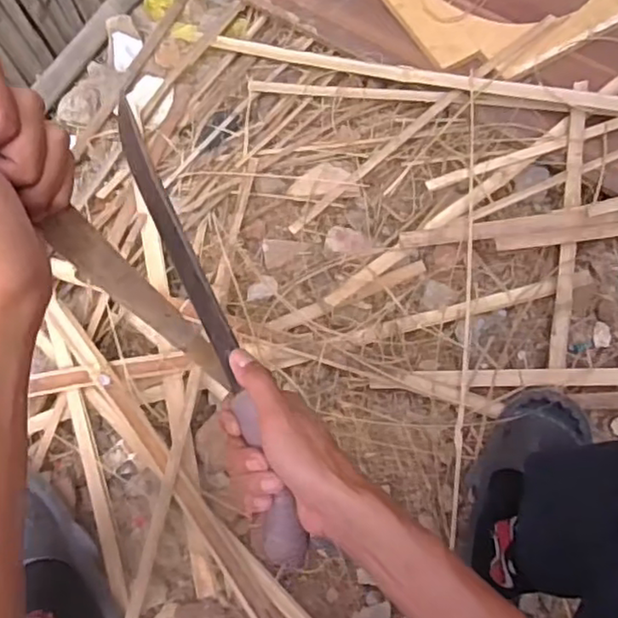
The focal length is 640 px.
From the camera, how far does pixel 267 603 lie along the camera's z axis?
0.827 metres

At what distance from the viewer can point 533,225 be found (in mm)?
945

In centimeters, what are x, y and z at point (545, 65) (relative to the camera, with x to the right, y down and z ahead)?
(38.6, -39.9, 105.1)

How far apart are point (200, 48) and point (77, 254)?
923mm

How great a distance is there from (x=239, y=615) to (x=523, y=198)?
0.755 m

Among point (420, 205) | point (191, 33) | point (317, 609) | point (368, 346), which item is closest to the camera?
point (317, 609)

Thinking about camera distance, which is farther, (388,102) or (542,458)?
(388,102)

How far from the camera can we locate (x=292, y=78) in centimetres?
113.5

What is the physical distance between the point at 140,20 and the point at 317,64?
35.3 centimetres

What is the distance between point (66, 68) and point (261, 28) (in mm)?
360

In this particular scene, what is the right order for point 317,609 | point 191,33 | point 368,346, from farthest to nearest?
1. point 191,33
2. point 368,346
3. point 317,609

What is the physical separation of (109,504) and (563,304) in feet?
2.341

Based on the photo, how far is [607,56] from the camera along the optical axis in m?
1.058

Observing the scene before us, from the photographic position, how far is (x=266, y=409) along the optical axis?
458mm

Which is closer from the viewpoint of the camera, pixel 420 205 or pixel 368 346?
pixel 368 346

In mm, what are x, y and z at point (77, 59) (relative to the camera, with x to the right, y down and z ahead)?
(-415, -447, 1151)

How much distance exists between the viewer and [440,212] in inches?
40.49

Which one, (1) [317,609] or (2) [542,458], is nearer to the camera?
(2) [542,458]

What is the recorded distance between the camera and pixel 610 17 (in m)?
1.074

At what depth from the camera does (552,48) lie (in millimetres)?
1063

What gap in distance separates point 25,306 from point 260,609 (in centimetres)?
66.4

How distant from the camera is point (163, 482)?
88.0 cm

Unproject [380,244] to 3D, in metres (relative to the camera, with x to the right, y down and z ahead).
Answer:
(0.113, -0.103, 1.027)
